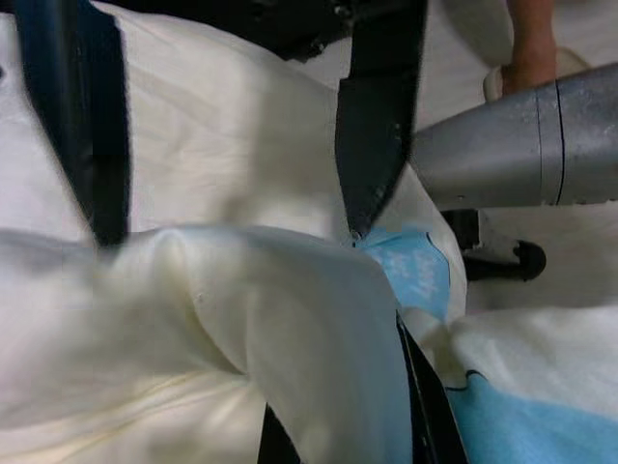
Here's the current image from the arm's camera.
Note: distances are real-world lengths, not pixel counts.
Between pixel [240, 271] and pixel [454, 410], the distance is 54mm.
From the viewpoint of this photo, pixel [237, 325] is 69mm away.
When pixel [595, 398] and pixel [368, 52] are compared by distance to the camera, the closer is pixel [595, 398].
